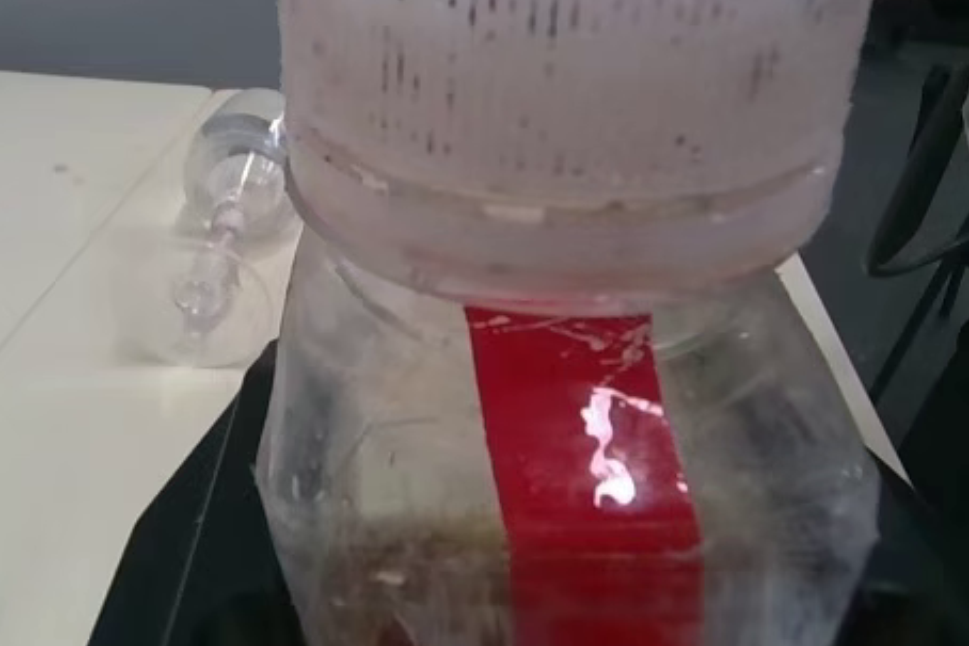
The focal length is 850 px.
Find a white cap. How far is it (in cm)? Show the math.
Location: (598, 158)
Edges: (284, 74), (852, 74)
Size in pixels = 852 - 284 = 568 px
True size ~ 4.1 cm
Depth = focal length * true size / size in pixels = 850 * 4.1 / 568 = 6.1 cm
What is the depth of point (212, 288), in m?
0.423
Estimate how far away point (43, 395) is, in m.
0.357
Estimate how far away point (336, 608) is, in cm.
6.0
